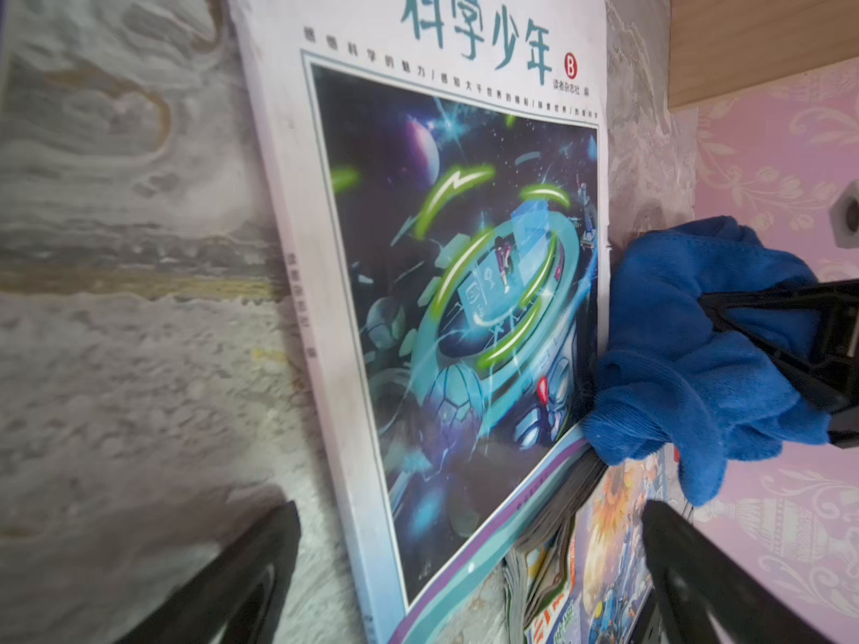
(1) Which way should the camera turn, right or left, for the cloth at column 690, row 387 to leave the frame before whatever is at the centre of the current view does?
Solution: left
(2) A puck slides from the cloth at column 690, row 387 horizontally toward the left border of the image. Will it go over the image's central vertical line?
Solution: yes
